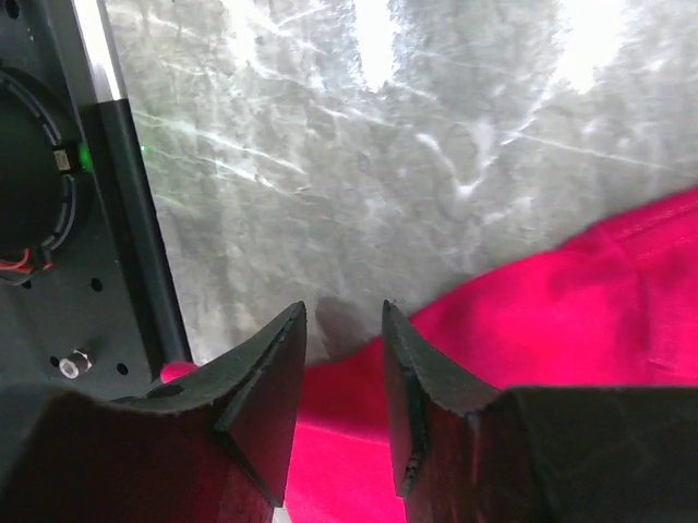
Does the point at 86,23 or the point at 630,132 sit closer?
the point at 630,132

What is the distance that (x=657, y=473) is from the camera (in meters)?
0.029

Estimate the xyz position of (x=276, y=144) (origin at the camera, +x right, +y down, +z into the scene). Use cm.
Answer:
(-2.7, -3.9, 14.4)

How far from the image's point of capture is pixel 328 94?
0.438 feet

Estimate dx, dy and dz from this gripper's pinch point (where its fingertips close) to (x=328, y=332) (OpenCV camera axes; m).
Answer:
(-0.006, 0.010, 0.014)

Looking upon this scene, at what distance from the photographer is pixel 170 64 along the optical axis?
145 millimetres

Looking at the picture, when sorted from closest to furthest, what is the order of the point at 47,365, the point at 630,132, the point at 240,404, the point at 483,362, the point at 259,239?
the point at 240,404 → the point at 630,132 → the point at 483,362 → the point at 259,239 → the point at 47,365

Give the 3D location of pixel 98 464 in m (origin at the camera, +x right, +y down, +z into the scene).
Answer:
(-0.025, 0.020, 0.040)

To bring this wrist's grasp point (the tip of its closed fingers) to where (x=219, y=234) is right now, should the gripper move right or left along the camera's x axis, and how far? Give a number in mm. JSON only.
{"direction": "left", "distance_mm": 47}

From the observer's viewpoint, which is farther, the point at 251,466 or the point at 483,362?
the point at 483,362

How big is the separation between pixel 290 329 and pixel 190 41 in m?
0.101

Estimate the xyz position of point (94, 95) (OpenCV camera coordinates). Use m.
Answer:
(-0.097, -0.060, 0.156)

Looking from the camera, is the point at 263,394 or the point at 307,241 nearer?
the point at 263,394

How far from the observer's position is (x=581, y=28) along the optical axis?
11.0 centimetres

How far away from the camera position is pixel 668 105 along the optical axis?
110mm

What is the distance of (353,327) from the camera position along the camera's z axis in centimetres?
15.9

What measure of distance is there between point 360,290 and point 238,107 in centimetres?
7.5

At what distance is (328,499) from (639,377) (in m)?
0.131

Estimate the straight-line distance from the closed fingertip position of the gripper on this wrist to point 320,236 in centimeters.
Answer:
2.8

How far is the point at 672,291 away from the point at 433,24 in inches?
3.81

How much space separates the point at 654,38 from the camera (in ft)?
0.348

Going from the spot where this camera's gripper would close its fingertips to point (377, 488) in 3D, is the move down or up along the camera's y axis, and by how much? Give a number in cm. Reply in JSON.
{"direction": "down", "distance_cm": 7.6}

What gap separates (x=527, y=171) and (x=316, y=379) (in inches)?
4.06

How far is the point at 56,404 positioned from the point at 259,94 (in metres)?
0.125

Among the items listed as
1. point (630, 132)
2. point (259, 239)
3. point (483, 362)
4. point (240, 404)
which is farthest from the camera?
point (259, 239)

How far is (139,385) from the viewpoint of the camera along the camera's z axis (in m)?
0.190

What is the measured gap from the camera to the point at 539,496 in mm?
31
